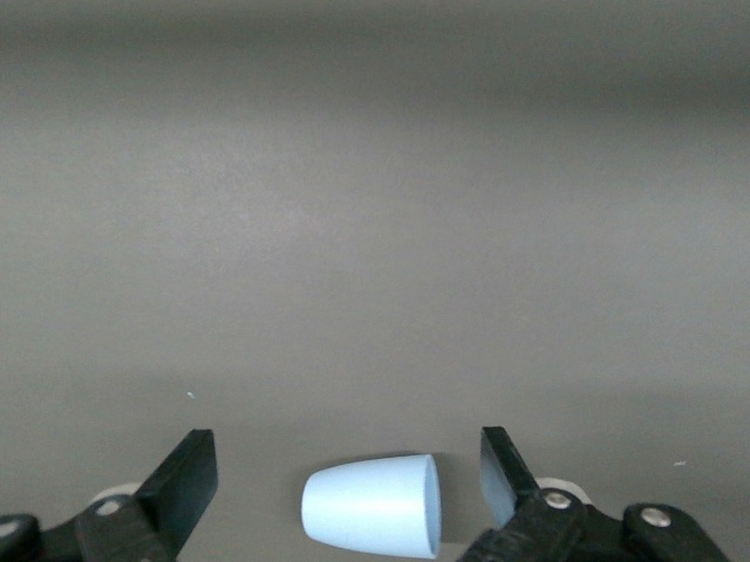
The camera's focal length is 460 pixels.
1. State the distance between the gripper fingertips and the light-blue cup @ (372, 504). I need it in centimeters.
21.8 centimeters
